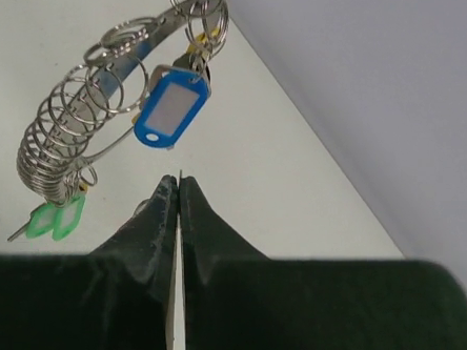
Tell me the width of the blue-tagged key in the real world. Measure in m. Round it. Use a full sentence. Side to side, the width of the blue-tagged key is about 0.02 metres.
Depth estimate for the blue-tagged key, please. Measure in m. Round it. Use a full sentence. From the viewpoint of this photo, the blue-tagged key is 0.17 metres away.
